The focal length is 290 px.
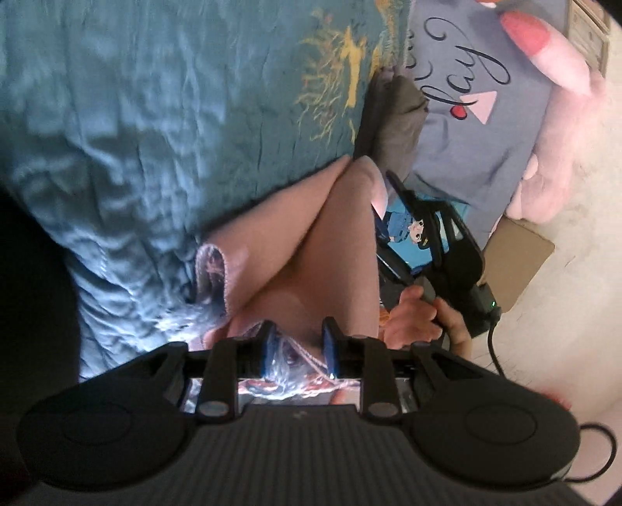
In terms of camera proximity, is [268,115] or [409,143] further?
[409,143]

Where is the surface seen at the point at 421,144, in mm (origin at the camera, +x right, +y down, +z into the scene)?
(310, -302, 673)

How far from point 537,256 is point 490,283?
8.24 inches

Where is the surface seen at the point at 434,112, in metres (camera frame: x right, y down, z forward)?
(0.328, -0.370, 0.608)

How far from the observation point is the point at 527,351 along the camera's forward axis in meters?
1.047

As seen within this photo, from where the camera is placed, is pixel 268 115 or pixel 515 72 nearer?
pixel 268 115

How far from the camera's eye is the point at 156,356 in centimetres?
8.2

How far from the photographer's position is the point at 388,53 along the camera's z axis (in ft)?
1.332

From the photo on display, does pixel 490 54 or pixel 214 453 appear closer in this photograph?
pixel 214 453

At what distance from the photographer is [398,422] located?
0.058 meters

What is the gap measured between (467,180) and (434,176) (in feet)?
0.323

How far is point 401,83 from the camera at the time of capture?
0.332 m

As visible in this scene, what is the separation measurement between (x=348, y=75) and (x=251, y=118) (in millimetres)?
191

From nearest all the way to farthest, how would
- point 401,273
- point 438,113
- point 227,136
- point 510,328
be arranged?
1. point 227,136
2. point 401,273
3. point 438,113
4. point 510,328

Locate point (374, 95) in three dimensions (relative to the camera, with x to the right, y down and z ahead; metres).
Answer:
(0.107, -0.248, 0.380)

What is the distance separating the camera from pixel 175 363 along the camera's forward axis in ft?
0.261

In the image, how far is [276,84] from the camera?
18.3 cm

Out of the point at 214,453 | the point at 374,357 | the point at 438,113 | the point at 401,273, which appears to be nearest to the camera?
the point at 214,453

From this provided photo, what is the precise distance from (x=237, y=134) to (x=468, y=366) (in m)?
0.176

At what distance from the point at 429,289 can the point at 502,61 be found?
2.130 feet

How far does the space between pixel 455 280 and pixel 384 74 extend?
1.017ft

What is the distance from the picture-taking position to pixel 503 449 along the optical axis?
0.041 meters

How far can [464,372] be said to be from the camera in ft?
0.244
